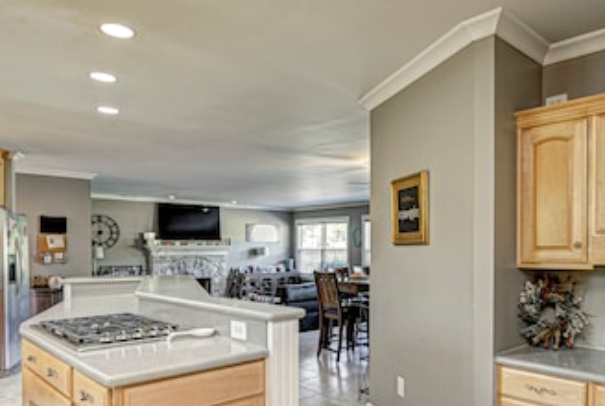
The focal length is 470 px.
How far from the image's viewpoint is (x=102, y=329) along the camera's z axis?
2.39 meters

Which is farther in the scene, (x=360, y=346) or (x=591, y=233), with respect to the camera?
(x=360, y=346)

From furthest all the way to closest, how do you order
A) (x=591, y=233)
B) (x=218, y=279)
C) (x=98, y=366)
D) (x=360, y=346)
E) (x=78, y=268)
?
(x=218, y=279)
(x=78, y=268)
(x=360, y=346)
(x=591, y=233)
(x=98, y=366)

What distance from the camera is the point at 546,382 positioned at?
2008mm

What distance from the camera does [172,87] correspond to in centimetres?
363

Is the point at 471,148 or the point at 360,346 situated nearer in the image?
the point at 471,148

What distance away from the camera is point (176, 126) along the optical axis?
472 cm

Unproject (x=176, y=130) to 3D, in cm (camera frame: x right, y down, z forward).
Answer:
(-116, -66, 486)

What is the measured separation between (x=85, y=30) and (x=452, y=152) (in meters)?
2.05

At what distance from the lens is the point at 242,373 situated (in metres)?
1.90

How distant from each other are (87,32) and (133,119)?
5.80 feet

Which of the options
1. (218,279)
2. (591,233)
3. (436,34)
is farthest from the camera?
(218,279)

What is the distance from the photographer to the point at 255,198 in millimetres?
10900

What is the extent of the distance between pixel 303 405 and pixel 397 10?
3.18m

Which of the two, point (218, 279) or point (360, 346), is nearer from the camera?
point (360, 346)

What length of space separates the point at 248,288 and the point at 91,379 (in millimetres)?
7105

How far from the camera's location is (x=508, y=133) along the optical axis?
242cm

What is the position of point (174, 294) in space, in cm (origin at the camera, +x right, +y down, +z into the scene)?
(-73, 55, 287)

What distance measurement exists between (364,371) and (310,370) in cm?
61

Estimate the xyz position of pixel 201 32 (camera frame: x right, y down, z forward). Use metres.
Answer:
(-0.50, -0.88, 2.72)

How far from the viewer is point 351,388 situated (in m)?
4.35

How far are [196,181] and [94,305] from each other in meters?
5.36

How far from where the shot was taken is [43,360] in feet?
7.56
